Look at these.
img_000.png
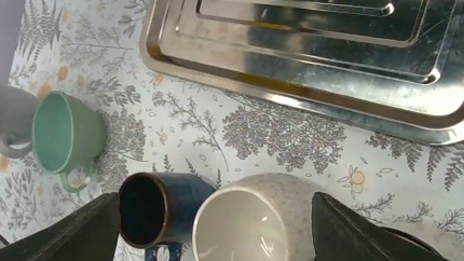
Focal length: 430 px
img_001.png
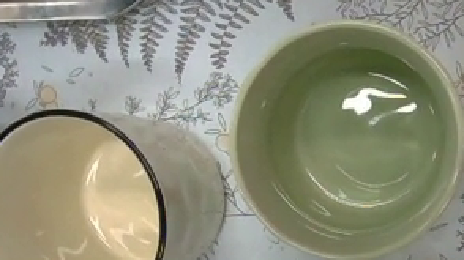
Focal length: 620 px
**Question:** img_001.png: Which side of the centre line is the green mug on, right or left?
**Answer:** right

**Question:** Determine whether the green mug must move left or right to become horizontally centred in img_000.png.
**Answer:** right

